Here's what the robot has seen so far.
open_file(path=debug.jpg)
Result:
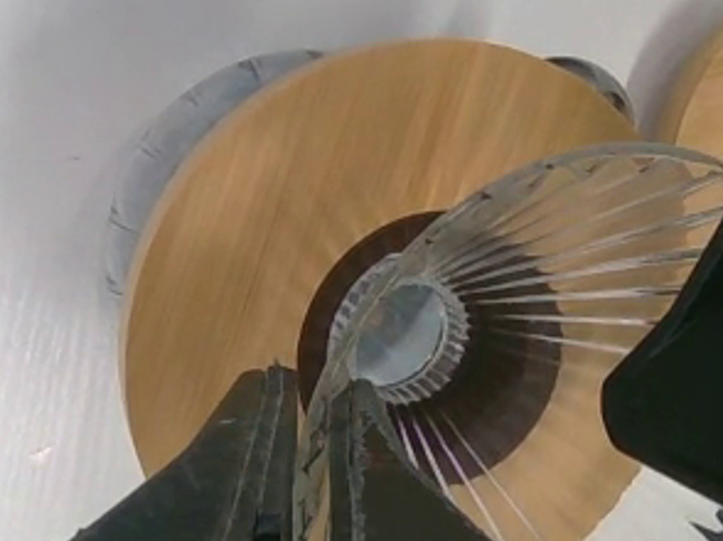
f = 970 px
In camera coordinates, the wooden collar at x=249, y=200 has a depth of 16.7 centimeters.
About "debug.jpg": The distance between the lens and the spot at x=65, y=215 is 26.0 centimeters.
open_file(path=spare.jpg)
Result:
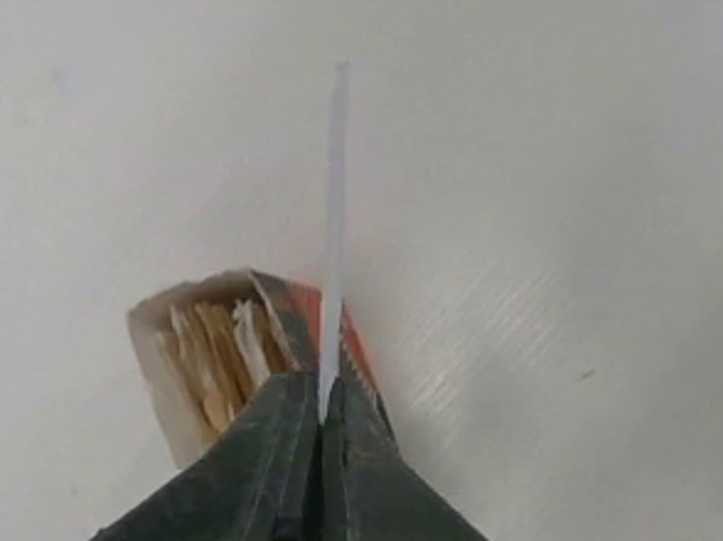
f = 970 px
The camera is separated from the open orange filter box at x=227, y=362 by 37.1 centimeters.
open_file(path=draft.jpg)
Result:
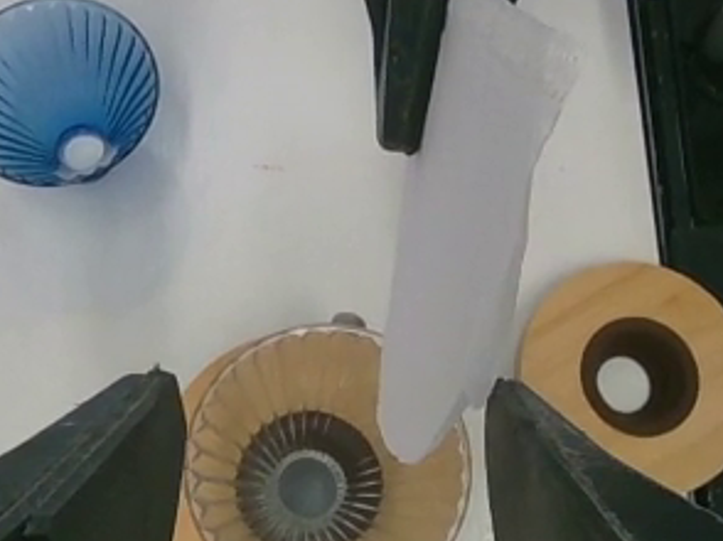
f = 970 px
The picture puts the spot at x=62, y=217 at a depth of 49.9 centimeters.
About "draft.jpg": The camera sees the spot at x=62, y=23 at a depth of 45.5 centimeters.
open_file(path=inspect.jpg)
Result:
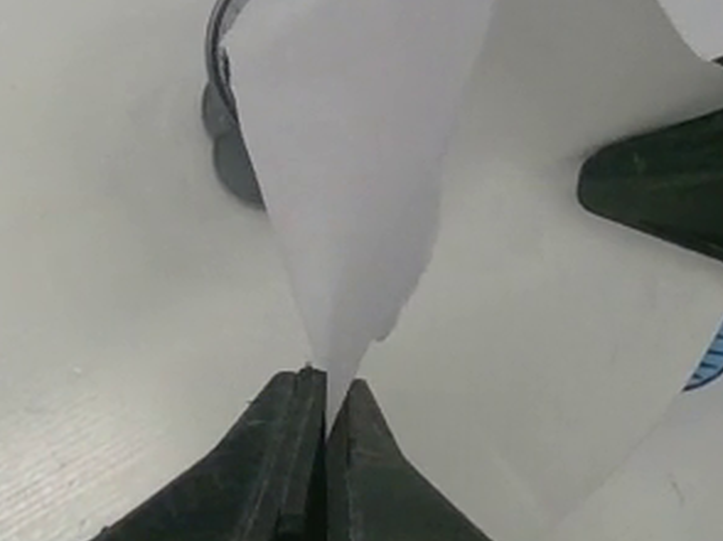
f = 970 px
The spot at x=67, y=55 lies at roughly 45.3 centimeters from the camera.
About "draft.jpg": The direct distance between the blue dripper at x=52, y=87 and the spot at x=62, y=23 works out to 3.9 centimeters.
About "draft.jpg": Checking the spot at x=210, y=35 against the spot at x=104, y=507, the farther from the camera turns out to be the spot at x=210, y=35.
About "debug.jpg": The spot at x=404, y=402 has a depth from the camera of 20.3 centimeters.
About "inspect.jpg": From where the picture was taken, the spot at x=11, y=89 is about 44.2 centimeters away.
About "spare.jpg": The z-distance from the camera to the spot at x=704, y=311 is 45.3 centimeters.
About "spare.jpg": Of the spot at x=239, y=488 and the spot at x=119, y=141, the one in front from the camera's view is the spot at x=239, y=488.
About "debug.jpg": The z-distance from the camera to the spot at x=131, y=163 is 26.3 centimeters.
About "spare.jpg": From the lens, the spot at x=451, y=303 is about 47.5 centimeters away.
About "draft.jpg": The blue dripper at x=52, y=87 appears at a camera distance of 48.1 centimeters.
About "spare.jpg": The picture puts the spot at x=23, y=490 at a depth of 50.3 centimeters.
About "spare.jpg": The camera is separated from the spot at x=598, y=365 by 45.9 centimeters.
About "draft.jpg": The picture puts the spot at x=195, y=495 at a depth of 36.2 centimeters.
